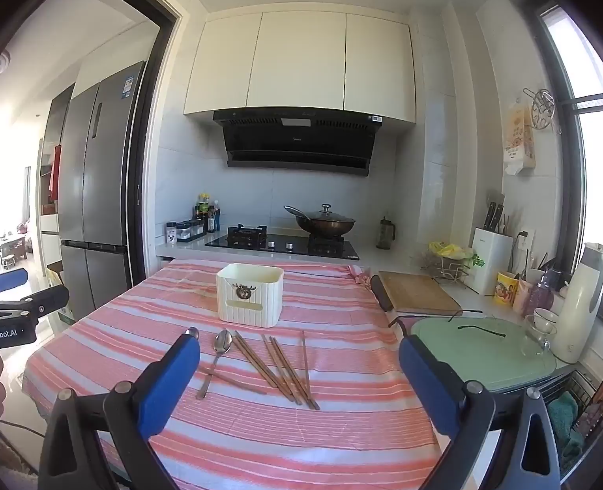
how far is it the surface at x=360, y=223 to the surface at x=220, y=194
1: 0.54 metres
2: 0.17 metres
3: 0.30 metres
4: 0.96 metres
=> 4
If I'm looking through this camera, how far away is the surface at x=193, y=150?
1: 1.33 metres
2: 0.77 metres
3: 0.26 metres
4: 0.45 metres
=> 1
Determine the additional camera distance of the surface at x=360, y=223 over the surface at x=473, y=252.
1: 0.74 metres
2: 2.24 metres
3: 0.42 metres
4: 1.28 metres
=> 1
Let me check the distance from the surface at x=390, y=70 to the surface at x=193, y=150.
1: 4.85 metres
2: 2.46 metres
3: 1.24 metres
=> 3
